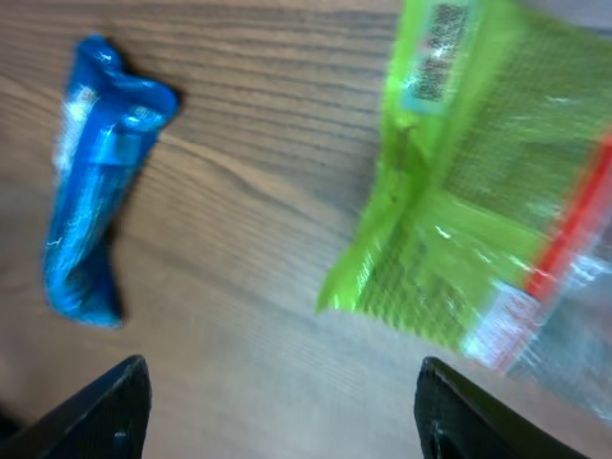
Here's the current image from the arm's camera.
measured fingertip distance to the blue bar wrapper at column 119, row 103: 16.5 cm
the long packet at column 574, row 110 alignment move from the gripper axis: 9.1 cm right, 5.1 cm up
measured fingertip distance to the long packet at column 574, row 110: 12.1 cm
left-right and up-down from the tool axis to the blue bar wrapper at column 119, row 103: 8.0 cm left, 4.2 cm up
